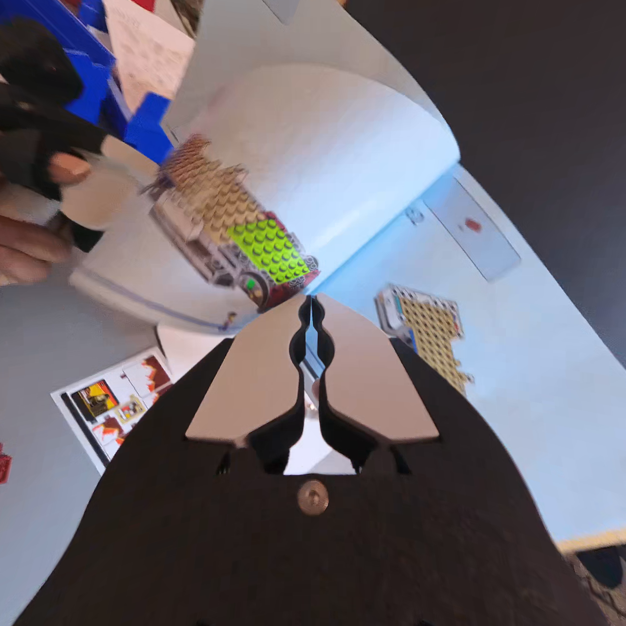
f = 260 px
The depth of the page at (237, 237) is 111 millimeters.
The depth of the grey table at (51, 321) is 230 millimeters.
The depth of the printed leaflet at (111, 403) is 228 millimeters.
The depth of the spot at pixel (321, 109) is 114 millimeters.
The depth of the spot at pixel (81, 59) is 274 millimeters.
